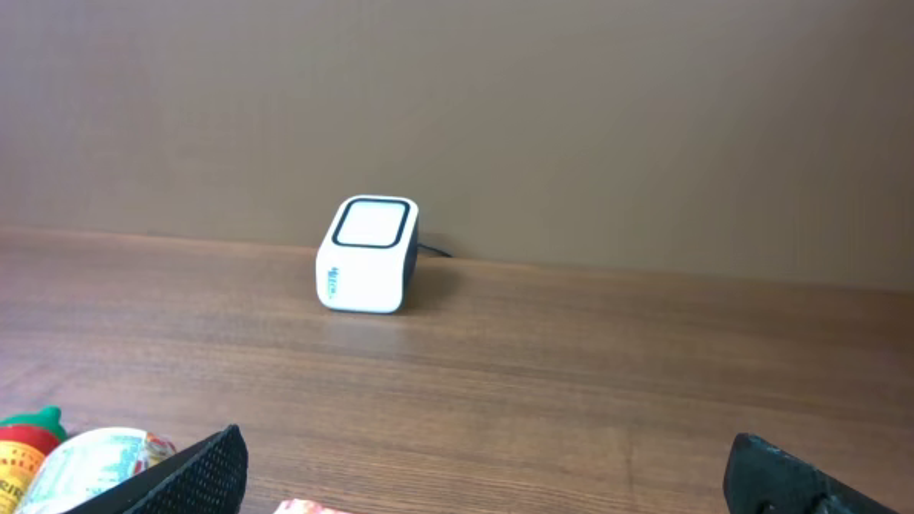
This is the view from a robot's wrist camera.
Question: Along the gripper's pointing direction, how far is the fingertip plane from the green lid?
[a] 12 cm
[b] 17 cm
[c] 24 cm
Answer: b

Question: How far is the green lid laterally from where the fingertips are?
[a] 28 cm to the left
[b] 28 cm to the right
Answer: a

